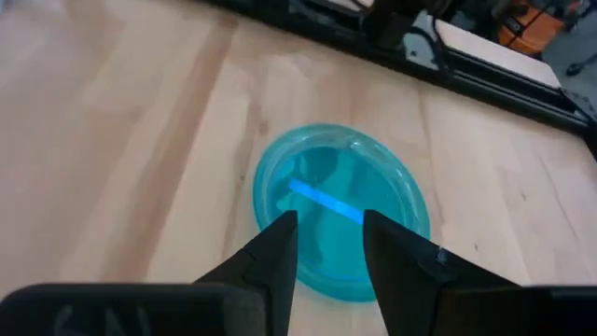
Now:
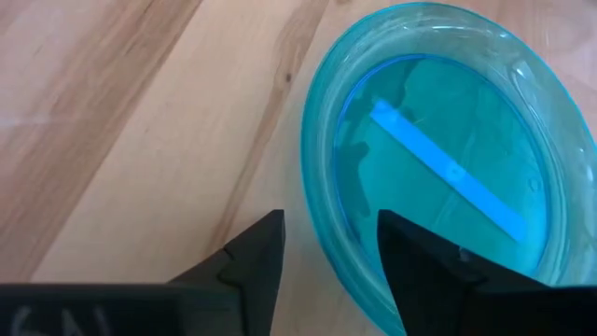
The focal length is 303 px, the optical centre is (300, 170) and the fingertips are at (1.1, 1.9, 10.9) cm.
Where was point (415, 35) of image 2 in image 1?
[305, 139]
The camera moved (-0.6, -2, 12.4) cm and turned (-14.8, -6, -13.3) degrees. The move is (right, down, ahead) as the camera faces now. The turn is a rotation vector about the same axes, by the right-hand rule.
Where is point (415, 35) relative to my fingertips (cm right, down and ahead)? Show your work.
Same point in image 1: (305, 139)
Lens distortion: small
Corrected for the turn = (305, 139) rotated by (14.8, 6, 13.3) degrees = (355, 62)
Shift in x = 355 - 415 = -60 px
Pixels from centre = 355 - 300 = 55 px
Depth = (focal length × move right - pixels from centre × move ahead) / shift = (303 × (-0.6) - 55 × 12.4) / (-60) = (-181.8 - 682) / (-60) = -863.8 / (-60) = 14.4 cm
Right of the camera = (x - centre x) × depth / focal length = (415 - 300) × 14.4 / 303 = 5.5 cm
Down from the camera = (y - centre y) × depth / focal length = (35 - 170) × 14.4 / 303 = -6.4 cm
Offset = (right, down, depth) - fingertips = (5.5, -6.4, 14.4) - (1.1, 1.9, 10.9) = (4.4, -8.3, 3.5) cm
Between the fingers? no
